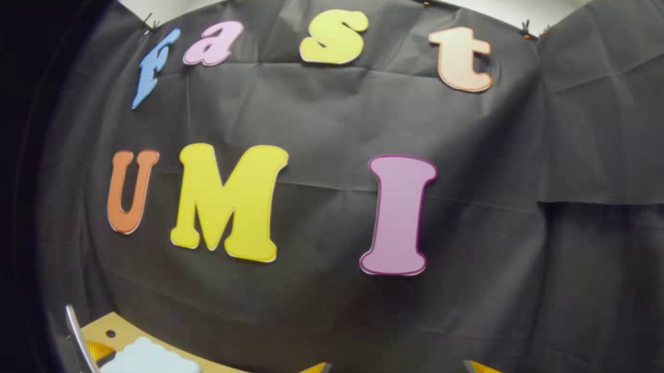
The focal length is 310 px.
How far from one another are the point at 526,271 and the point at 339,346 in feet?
1.97

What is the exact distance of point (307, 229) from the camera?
0.79 meters

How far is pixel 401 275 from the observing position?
754 mm

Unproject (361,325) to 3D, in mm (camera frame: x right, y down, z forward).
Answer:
(69, 408, 743)

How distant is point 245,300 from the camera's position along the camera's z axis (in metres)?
0.77

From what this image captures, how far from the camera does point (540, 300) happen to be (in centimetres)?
73.5

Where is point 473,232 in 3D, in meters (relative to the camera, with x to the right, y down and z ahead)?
(0.386, 0.130, 0.783)

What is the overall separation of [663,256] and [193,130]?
4.230 feet

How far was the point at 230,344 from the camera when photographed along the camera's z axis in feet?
2.45

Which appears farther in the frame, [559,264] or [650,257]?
[559,264]

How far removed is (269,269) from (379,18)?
937mm

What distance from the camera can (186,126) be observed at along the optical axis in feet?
2.81

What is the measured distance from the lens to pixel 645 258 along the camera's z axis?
0.44 meters

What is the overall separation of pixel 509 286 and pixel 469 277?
13.6 cm

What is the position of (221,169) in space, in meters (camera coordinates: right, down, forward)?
(-0.305, -0.067, 0.835)

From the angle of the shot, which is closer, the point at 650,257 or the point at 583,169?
the point at 650,257

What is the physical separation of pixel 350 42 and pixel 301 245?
0.70 metres

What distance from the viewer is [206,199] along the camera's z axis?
32.13 inches

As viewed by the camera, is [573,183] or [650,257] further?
[573,183]

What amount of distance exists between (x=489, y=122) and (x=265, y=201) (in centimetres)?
67.1

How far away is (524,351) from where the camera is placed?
0.71 metres
